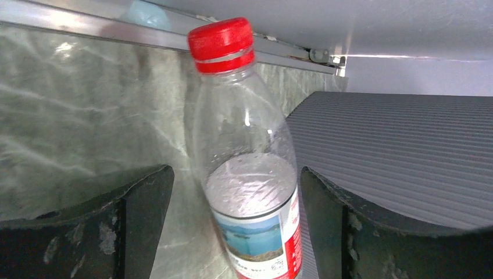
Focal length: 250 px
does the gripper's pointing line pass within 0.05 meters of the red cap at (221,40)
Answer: No.
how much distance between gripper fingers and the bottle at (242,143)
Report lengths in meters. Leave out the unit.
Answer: 0.018
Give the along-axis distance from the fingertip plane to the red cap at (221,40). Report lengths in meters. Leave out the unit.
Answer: 0.025
